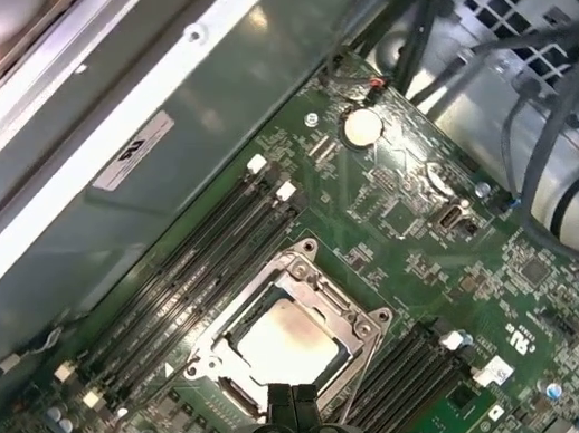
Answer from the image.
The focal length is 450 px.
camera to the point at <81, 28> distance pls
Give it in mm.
269

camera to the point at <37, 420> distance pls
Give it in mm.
233

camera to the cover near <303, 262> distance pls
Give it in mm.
237

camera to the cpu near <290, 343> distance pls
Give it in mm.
232

